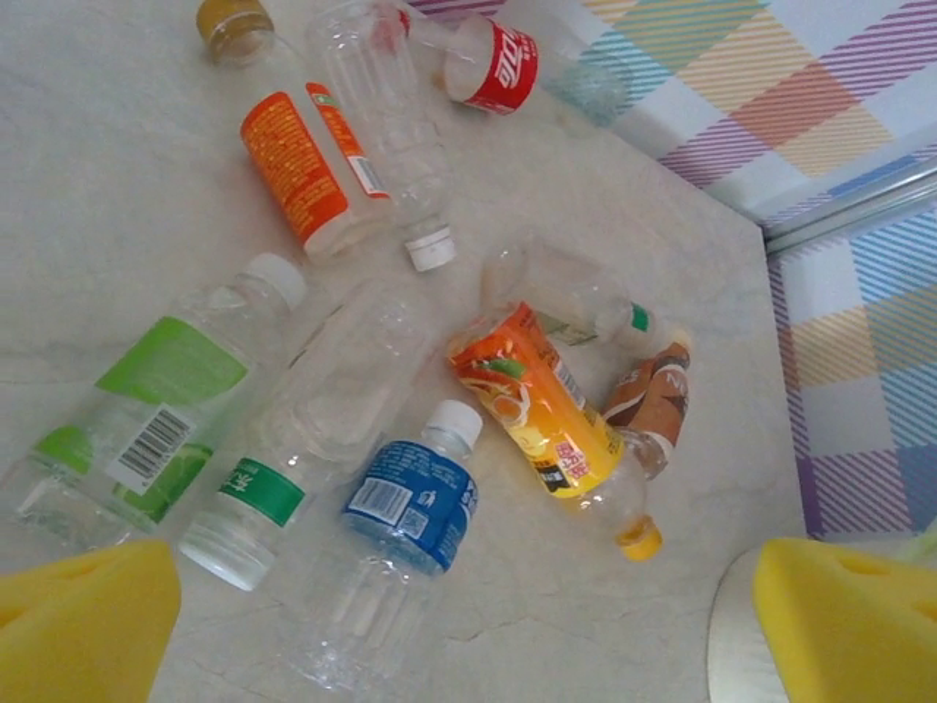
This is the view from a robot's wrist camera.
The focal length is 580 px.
### If someone assumed the orange-label bottle near (513, 366) was exactly as large as the orange cap near (639, 542), would they underestimate or overestimate the size of the orange-label bottle near (513, 366)?
underestimate

### Sweeping sideways from the photo's centre, which direction gets you to the orange cap near (639, 542) before you hit the edge, left or right?
right

### If the orange cap near (639, 542) were shoved to the left across the picture, would it head toward the middle or the edge?
the middle

### If a printer prints this photo starting from its bottom edge, which of the orange-label bottle near (513, 366) or the orange cap near (639, 542) gets printed first?
the orange cap

